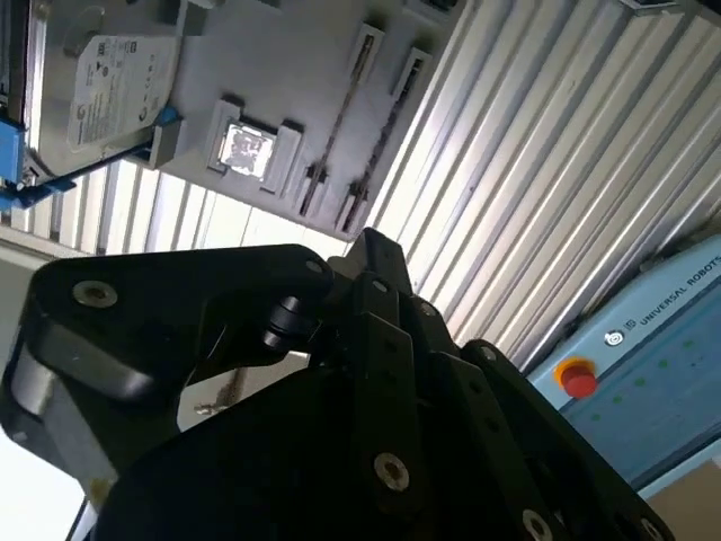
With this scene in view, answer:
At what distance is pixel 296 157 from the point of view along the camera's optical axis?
34.2 centimetres

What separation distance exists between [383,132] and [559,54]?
0.14m

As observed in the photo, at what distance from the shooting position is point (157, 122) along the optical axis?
0.32m

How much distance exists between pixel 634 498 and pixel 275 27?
1.059 ft

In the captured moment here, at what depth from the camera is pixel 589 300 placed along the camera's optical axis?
1.354 ft

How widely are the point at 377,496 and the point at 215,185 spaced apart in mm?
334

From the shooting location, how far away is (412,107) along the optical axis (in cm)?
32.7

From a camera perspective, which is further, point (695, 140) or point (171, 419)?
point (695, 140)

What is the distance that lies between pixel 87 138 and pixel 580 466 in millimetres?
267

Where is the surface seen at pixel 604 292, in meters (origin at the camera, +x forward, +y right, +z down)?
(0.409, 0.226, 0.021)

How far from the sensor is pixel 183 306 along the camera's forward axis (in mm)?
80

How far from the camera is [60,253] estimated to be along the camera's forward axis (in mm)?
395

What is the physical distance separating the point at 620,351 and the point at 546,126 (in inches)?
8.39

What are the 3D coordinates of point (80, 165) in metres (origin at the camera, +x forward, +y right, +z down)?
(0.243, -0.153, -0.058)

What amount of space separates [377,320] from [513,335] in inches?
14.47

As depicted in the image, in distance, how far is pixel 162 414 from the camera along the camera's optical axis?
0.227 ft

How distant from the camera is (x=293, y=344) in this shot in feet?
0.36

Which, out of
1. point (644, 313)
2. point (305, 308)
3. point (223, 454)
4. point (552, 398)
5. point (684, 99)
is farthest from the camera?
point (552, 398)

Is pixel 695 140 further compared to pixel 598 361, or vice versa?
pixel 598 361

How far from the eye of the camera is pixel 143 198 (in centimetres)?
37.1

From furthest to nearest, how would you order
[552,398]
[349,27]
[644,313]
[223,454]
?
[552,398], [644,313], [349,27], [223,454]

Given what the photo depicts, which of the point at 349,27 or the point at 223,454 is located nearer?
the point at 223,454

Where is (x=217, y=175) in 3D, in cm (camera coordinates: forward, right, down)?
(34.6, -11.0, -7.4)
